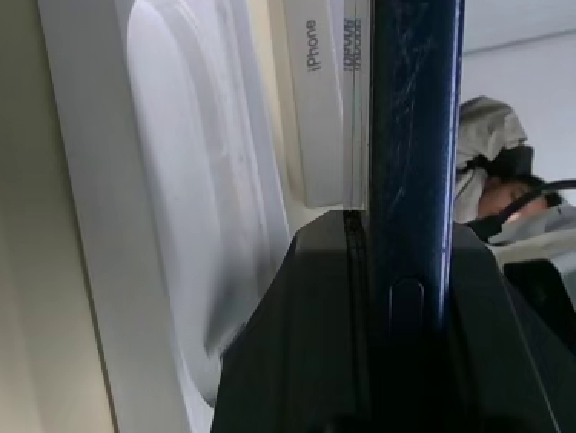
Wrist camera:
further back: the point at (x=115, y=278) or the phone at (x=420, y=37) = The point at (x=115, y=278)
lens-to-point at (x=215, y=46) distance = 0.230 m
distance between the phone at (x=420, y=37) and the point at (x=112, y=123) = 0.111 m
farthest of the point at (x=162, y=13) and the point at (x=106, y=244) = The point at (x=162, y=13)
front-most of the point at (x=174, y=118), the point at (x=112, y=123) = The point at (x=112, y=123)
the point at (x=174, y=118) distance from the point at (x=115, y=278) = 0.066 m
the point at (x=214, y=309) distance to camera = 0.212 m
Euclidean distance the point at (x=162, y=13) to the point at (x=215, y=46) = 0.033 m
